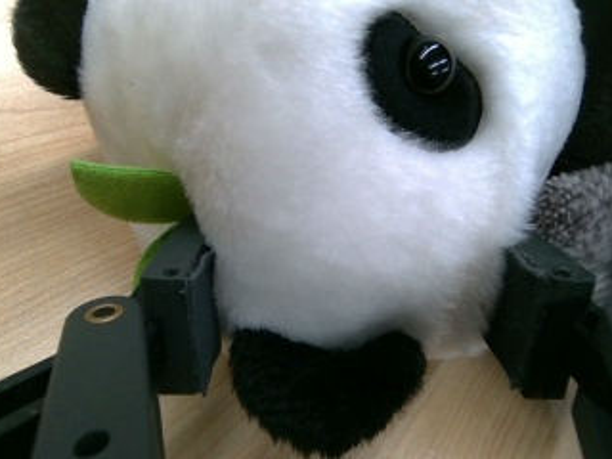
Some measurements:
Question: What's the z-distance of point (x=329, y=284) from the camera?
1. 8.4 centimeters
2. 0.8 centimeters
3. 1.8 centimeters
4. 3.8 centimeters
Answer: 1.

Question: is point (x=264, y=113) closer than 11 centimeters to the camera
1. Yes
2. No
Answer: 1.

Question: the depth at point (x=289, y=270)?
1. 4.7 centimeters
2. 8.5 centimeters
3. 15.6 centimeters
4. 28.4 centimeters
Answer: 2.

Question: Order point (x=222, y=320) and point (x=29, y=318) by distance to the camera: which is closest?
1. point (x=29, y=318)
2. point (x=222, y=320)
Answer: 2.

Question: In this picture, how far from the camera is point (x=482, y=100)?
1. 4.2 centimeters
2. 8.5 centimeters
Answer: 2.

